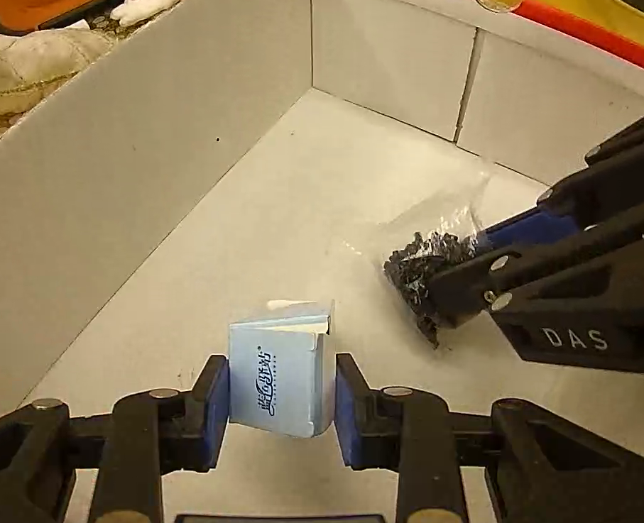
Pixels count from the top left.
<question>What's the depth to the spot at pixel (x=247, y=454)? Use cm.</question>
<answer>20.3 centimeters</answer>
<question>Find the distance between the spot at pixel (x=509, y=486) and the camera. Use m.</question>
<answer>0.078 meters</answer>
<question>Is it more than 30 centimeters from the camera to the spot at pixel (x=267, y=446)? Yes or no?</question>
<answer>no</answer>
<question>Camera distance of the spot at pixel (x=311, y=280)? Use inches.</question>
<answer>9.9 inches</answer>
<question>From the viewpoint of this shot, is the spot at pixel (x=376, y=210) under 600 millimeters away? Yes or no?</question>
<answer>yes</answer>
